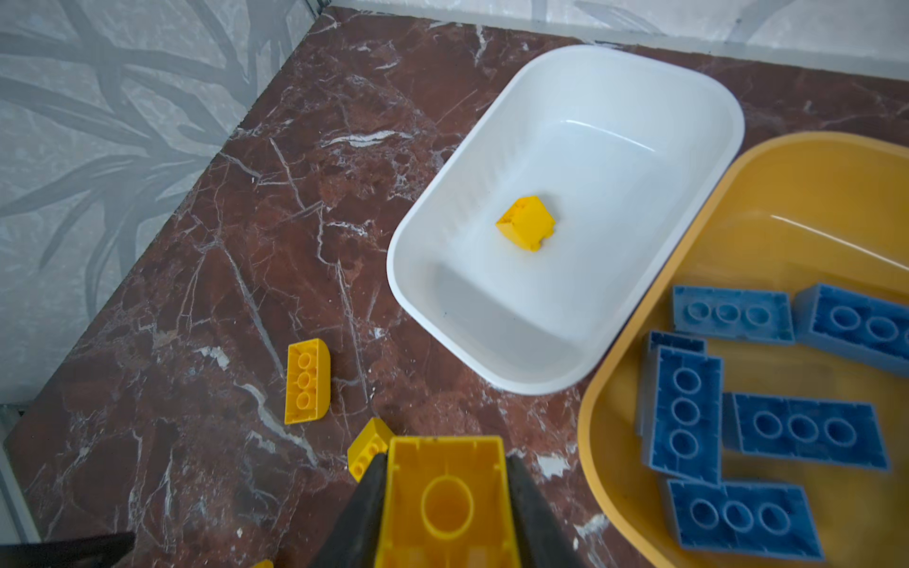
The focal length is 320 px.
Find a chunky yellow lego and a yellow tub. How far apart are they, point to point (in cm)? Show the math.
Chunky yellow lego: pixel (307, 403), depth: about 28.0 cm
Yellow tub: pixel (803, 217), depth: about 22.2 cm
Gap across the image: about 39.3 cm
Depth gap = 28.0 - 22.2 = 5.8 cm
Total distance = sqrt(gap across the image^2 + depth gap^2) = sqrt(39.3^2 + 5.8^2) = 39.7 cm
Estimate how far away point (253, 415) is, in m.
0.307
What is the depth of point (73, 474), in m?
0.344
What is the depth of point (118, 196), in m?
0.449
